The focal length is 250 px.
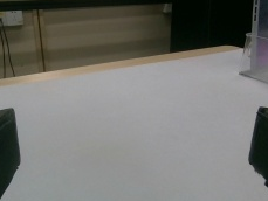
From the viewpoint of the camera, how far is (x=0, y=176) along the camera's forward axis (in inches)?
3.00

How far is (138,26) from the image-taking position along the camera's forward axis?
1790mm

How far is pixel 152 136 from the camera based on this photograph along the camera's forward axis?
0.292 m

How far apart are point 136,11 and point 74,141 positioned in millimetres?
1596

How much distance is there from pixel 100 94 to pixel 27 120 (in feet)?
0.388

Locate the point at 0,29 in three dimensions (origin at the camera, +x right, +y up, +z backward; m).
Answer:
(-0.703, 0.374, -1.274)

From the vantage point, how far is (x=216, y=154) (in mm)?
269

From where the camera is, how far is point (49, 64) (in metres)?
1.536

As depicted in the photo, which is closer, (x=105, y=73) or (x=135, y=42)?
(x=105, y=73)

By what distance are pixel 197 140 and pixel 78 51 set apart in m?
1.433

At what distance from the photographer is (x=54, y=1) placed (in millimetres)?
1095

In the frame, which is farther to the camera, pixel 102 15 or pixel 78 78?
pixel 102 15

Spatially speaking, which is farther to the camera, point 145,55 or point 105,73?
point 145,55

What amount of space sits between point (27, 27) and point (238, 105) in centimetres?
129.9

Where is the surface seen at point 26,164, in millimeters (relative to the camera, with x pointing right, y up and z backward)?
(-105, -62, -238)

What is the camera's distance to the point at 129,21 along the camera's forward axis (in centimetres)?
173.2

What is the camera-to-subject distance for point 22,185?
214 mm
